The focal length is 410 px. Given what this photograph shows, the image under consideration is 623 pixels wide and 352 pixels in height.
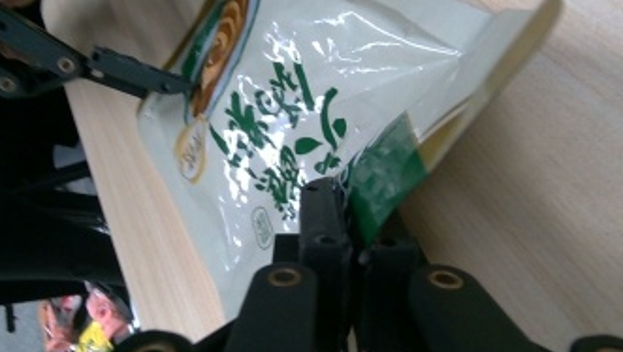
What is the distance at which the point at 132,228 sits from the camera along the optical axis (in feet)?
0.664

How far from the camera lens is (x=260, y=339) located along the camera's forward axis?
55 millimetres

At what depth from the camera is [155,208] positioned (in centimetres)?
19.4

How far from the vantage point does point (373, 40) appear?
12.5cm

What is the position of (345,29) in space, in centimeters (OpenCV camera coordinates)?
(1.0, -4.6, 12.8)

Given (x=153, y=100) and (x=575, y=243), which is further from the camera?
(x=153, y=100)

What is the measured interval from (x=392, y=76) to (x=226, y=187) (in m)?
0.075

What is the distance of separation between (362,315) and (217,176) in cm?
9.7

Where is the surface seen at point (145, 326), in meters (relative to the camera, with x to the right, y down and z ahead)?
(-0.076, 0.069, 0.184)

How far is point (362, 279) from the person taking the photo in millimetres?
78

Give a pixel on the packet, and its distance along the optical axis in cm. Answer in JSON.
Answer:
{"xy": [296, 78], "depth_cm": 13.6}

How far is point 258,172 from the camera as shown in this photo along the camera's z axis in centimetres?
14.6

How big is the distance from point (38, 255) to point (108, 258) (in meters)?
0.070

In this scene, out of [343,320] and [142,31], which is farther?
[142,31]

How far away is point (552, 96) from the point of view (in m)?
0.106

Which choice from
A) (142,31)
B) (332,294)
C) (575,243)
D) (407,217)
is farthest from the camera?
(142,31)

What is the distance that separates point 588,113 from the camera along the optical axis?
101 millimetres
